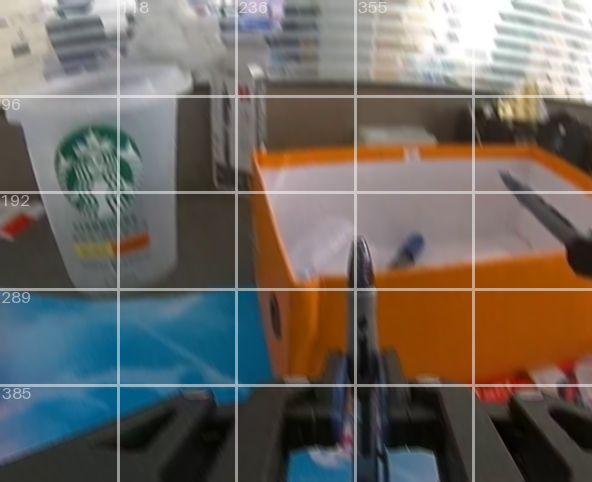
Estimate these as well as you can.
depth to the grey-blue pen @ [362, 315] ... 11.7 centimeters
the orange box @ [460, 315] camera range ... 23.9 centimeters
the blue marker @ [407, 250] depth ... 41.5 centimeters
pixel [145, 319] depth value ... 35.1 centimeters
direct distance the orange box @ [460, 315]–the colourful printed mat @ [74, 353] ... 26.9 centimeters
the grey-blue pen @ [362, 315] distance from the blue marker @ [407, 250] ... 31.0 centimeters
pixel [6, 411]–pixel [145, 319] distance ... 13.6 centimeters
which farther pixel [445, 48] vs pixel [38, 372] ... pixel [445, 48]
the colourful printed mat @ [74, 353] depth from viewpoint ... 31.1 centimeters
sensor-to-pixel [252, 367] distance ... 30.7 centimeters
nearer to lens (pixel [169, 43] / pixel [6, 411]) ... pixel [6, 411]
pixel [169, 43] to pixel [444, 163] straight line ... 36.2 centimeters
